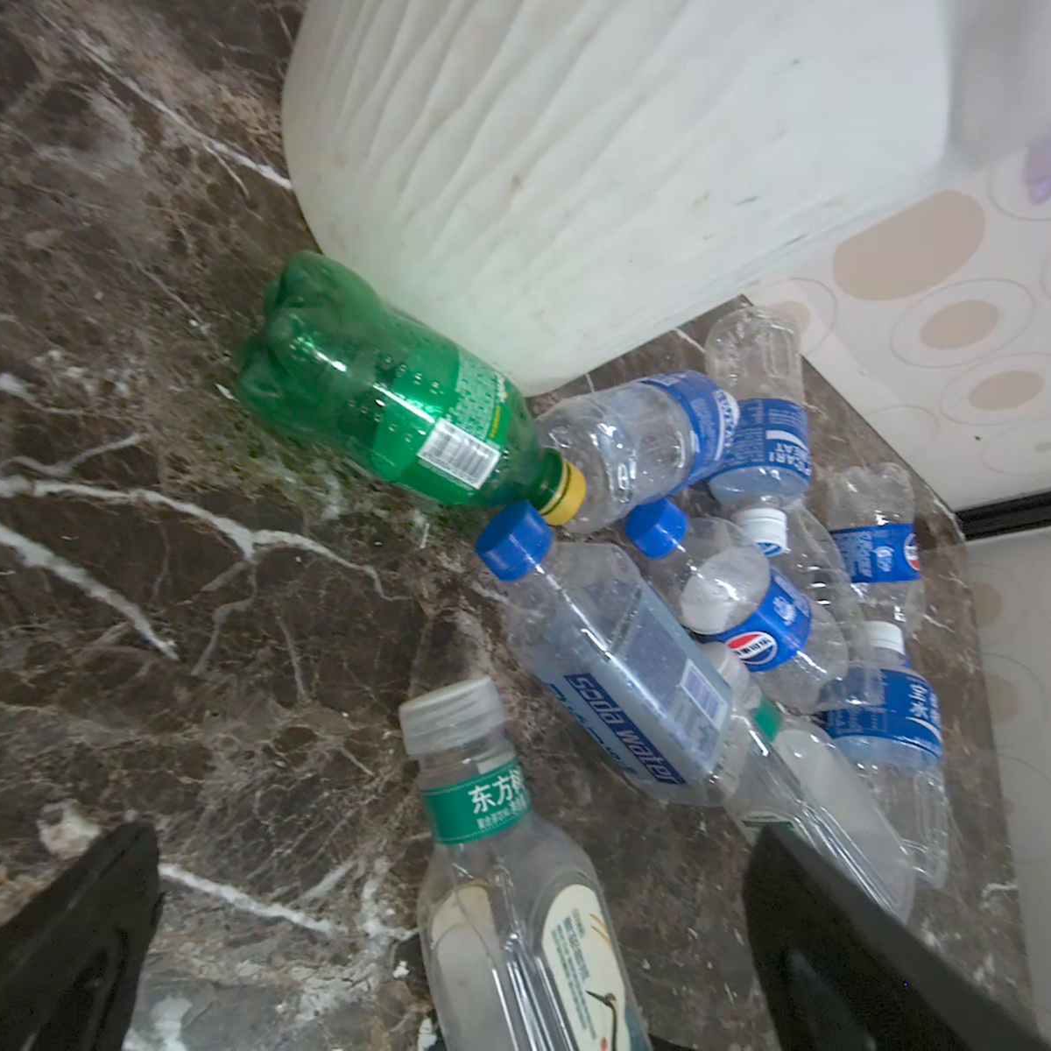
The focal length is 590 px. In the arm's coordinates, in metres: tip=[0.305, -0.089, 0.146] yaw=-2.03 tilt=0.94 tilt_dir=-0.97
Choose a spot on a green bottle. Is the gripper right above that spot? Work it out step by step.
Green bottle: pixel (355, 377)
Spot straight below the gripper: (219, 794)
Gap right in the image: about 0.017 m
Gap up in the image: about 0.130 m
Image right, in the arm's axes = (cos(yaw), sin(yaw)) = (cos(-2.03), sin(-2.03)) = (-0.443, -0.896)
Image up, in the arm's axes = (-sin(yaw), cos(yaw)) = (0.896, -0.443)
Move = gap right * image right + gap up * image up = 0.017 * (-0.443, -0.896) + 0.130 * (0.896, -0.443) = (0.109, -0.073) m
Goal = tip + move = (0.305, -0.089) + (0.109, -0.073) = (0.414, -0.162) m
Length of the move = sqrt(0.109^2 + (-0.073)^2) = 0.131 m
Lined up (within 0.02 m)? 0.131 >= 0.02, so no
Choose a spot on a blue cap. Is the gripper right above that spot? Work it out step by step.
Blue cap: pixel (512, 545)
Spot straight below the gripper: (219, 794)
Gap right in the image: about 0.099 m
Gap up in the image: about 0.089 m
Image right, in the arm's axes = (cos(yaw), sin(yaw)) = (cos(-2.03), sin(-2.03)) = (-0.443, -0.896)
Image up, in the arm's axes = (-sin(yaw), cos(yaw)) = (0.896, -0.443)
Move = gap right * image right + gap up * image up = 0.099 * (-0.443, -0.896) + 0.089 * (0.896, -0.443) = (0.036, -0.128) m
Goal = tip + move = (0.305, -0.089) + (0.036, -0.128) = (0.341, -0.217) m
Length of the move = sqrt(0.036^2 + (-0.128)^2) = 0.133 m
Lined up (within 0.02 m)? 0.133 >= 0.02, so no
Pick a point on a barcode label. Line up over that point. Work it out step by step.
Barcode label: pixel (454, 450)
Spot straight below the gripper: (219, 794)
Gap right in the image: about 0.060 m
Gap up in the image: about 0.115 m
Image right, in the arm's axes = (cos(yaw), sin(yaw)) = (cos(-2.03), sin(-2.03)) = (-0.443, -0.896)
Image up, in the arm's axes = (-sin(yaw), cos(yaw)) = (0.896, -0.443)
Move = gap right * image right + gap up * image up = 0.060 * (-0.443, -0.896) + 0.115 * (0.896, -0.443) = (0.076, -0.105) m
Goal = tip + move = (0.305, -0.089) + (0.076, -0.105) = (0.381, -0.194) m
Length of the move = sqrt(0.076^2 + (-0.105)^2) = 0.130 m
Already lined up (within 0.02 m)? 0.130 >= 0.02, so no
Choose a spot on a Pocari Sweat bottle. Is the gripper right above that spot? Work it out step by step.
Pocari Sweat bottle: pixel (641, 435)
Spot straight below the gripper: (219, 794)
Gap right in the image: about 0.162 m
Gap up in the image: about 0.144 m
Image right, in the arm's axes = (cos(yaw), sin(yaw)) = (cos(-2.03), sin(-2.03)) = (-0.443, -0.896)
Image up, in the arm's axes = (-sin(yaw), cos(yaw)) = (0.896, -0.443)
Move = gap right * image right + gap up * image up = 0.162 * (-0.443, -0.896) + 0.144 * (0.896, -0.443) = (0.057, -0.209) m
Goal = tip + move = (0.305, -0.089) + (0.057, -0.209) = (0.362, -0.298) m
Length of the move = sqrt(0.057^2 + (-0.209)^2) = 0.217 m
Lined up (within 0.02 m)? 0.217 >= 0.02, so no
